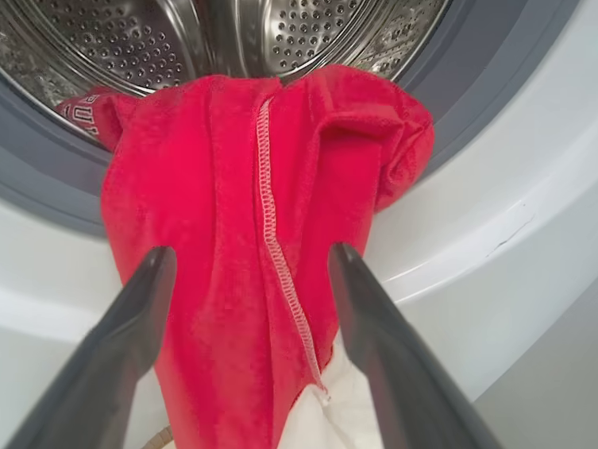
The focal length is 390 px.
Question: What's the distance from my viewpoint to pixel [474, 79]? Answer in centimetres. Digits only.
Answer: 19.7

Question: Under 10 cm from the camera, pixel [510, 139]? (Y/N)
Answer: N

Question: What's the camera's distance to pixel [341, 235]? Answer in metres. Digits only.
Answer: 0.199

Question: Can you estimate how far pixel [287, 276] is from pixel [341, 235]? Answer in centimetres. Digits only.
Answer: 3.4

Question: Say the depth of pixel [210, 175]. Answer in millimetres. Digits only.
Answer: 191

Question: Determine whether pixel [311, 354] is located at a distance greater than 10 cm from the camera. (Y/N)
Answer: Y

